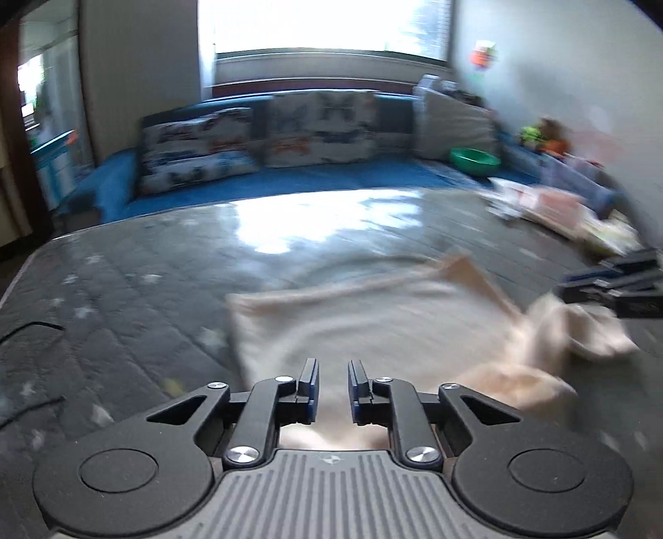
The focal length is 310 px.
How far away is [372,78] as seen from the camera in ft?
6.705

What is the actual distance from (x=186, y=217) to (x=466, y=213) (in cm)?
46.1

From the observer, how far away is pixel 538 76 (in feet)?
4.421

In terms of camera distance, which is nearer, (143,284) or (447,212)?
(143,284)

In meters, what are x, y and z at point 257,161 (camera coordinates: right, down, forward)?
(-0.419, -0.705, 1.542)

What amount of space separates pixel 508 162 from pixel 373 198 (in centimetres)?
174.0

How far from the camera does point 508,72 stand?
158.3 cm

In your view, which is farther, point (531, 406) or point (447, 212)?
point (447, 212)

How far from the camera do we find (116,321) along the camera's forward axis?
0.275m

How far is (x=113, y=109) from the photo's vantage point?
4.118 feet

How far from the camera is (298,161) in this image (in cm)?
153.9

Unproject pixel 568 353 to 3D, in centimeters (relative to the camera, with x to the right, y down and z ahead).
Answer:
(25.4, 6.7, 25.8)

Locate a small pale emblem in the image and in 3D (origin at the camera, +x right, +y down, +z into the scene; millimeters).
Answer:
[330, 458], at (-1, 36, 59)

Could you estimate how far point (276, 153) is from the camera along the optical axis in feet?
5.018

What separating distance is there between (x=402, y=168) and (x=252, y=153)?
82.3cm

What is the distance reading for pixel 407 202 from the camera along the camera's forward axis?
494mm

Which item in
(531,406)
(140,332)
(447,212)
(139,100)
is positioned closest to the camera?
(531,406)

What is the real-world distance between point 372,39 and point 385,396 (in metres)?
2.894
